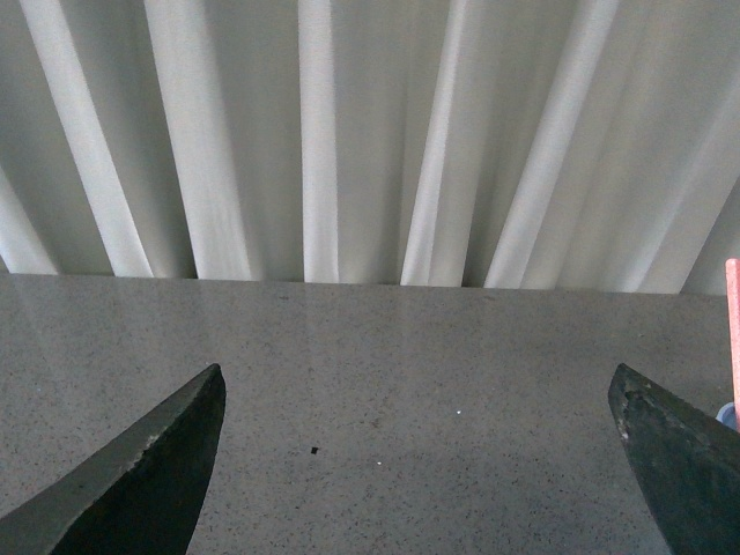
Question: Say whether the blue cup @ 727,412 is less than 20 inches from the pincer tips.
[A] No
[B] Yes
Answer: B

